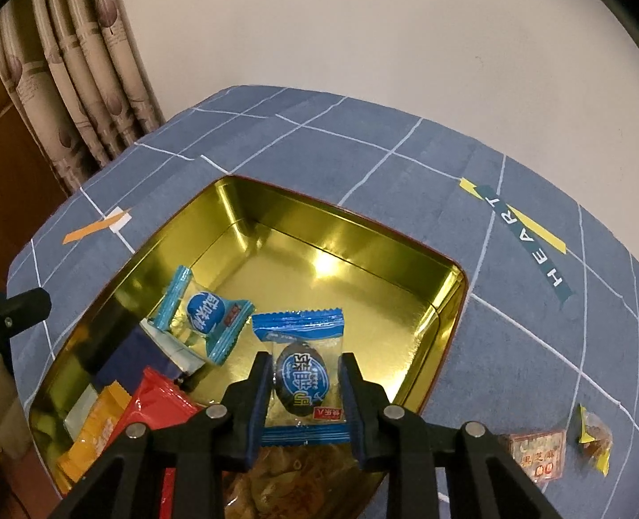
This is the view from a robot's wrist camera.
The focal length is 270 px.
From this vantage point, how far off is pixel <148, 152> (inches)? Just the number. 13.4
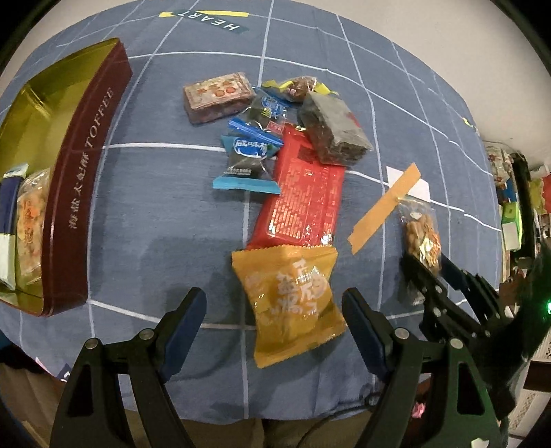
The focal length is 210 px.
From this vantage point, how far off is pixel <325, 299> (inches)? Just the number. 4.7
